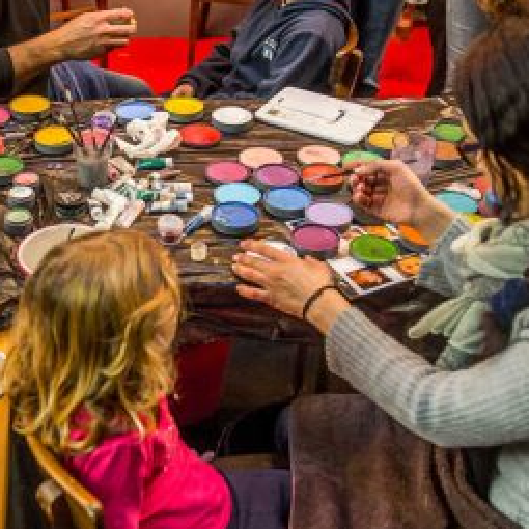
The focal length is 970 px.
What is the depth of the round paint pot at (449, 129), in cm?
232.7
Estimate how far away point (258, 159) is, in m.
2.25
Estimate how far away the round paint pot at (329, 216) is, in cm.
204.1
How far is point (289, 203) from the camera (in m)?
2.06
